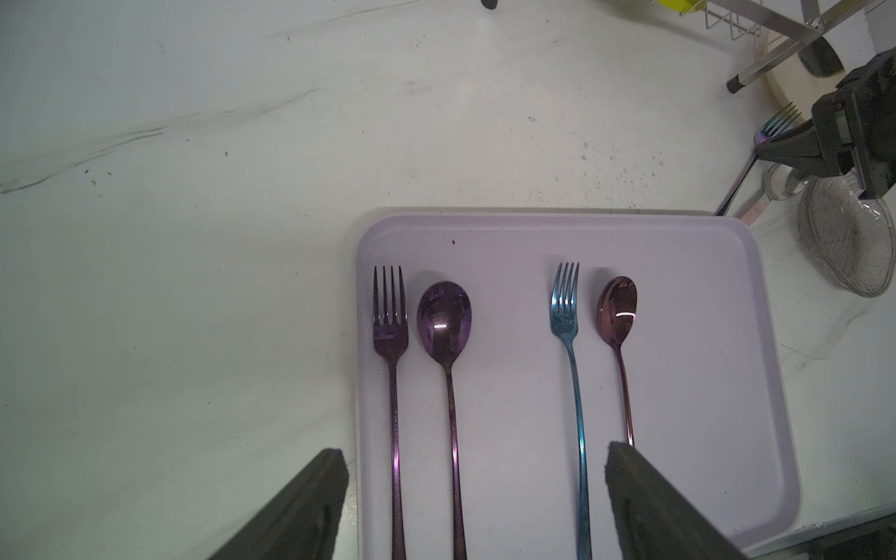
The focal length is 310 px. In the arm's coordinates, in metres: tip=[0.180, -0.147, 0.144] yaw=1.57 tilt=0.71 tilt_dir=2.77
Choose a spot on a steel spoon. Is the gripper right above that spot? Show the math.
Steel spoon: pixel (443, 311)
Going straight down, the gripper lands at: (398, 392)
Gap right in the image ≈ 0.028 m
Gap up in the image ≈ 0.051 m
Image right, in the arm's axes = (cos(yaw), sin(yaw)) = (cos(1.57), sin(1.57)) = (0.001, 1.000)
Image up, in the arm's axes = (-sin(yaw), cos(yaw)) = (-1.000, 0.001)
Move = gap right × image right + gap up × image up = 0.028 × (0.001, 1.000) + 0.051 × (-1.000, 0.001) = (-0.051, 0.028) m
Goal = tip + move = (0.180, -0.147) + (-0.051, 0.028) = (0.129, -0.119) m
Distance to move = √((-0.051)² + 0.028²) = 0.058 m
Lined up (within 0.02 m)? 0.058 ≥ 0.02, so no
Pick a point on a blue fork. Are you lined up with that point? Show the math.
Blue fork: pixel (564, 323)
Going straight down, the gripper lands at: (398, 392)
Gap right in the image ≈ 0.133 m
Gap up in the image ≈ 0.045 m
Image right, in the arm's axes = (cos(yaw), sin(yaw)) = (cos(1.57), sin(1.57)) = (0.001, 1.000)
Image up, in the arm's axes = (-sin(yaw), cos(yaw)) = (-1.000, 0.001)
Move = gap right × image right + gap up × image up = 0.133 × (0.001, 1.000) + 0.045 × (-1.000, 0.001) = (-0.045, 0.133) m
Goal = tip + move = (0.180, -0.147) + (-0.045, 0.133) = (0.135, -0.014) m
Distance to move = √((-0.045)² + 0.133²) = 0.140 m
Lined up (within 0.02 m)? 0.140 ≥ 0.02, so no
